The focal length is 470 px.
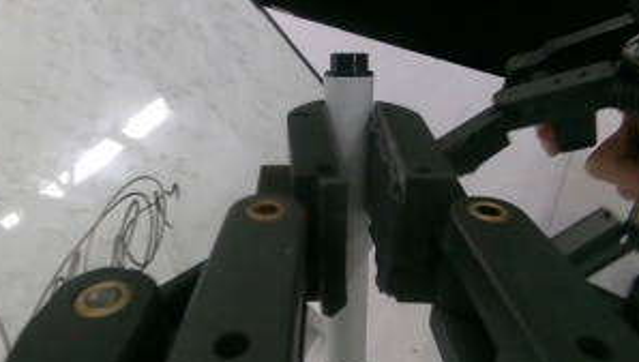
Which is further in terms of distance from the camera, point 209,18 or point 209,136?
point 209,18

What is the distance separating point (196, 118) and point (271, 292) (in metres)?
0.195

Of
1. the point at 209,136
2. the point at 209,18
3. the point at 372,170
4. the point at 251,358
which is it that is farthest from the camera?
the point at 209,18

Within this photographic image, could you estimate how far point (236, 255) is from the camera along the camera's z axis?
6.8 cm

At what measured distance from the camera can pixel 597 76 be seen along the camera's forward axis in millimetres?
205

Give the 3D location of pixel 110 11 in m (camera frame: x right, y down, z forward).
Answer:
(-0.104, -0.084, 0.231)

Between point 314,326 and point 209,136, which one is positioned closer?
point 209,136

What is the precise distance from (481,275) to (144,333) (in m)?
0.047

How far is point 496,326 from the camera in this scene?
0.063 m

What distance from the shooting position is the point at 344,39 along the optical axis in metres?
0.494

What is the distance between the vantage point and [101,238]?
19.9 cm

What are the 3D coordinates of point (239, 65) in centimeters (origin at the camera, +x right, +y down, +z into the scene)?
(-4.6, -6.6, 26.8)

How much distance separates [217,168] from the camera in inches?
9.50

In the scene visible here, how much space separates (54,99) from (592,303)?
0.216 m

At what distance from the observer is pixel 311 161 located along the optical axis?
0.089m

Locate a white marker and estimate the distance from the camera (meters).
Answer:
[350, 112], 0.107 meters

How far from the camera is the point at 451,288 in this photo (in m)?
0.082
